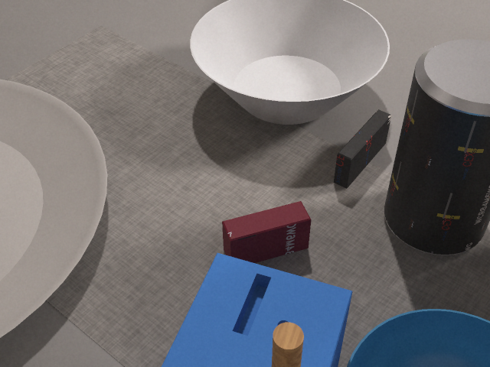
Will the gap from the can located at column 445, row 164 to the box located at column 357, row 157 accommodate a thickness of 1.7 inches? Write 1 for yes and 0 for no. 0
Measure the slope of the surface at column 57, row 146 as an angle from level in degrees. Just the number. 21
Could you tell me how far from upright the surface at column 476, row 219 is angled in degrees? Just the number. 0
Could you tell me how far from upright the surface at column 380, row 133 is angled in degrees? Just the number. 1
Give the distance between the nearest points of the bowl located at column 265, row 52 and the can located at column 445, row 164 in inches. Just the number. 2.3
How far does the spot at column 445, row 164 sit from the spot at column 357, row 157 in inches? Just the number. 3.6
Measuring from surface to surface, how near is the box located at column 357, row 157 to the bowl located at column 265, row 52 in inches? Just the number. 0.8
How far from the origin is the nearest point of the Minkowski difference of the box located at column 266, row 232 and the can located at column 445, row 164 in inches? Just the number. 2.2
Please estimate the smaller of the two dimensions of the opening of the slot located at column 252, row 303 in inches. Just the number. 0.3
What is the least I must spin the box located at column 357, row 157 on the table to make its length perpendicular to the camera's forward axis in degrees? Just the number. 54
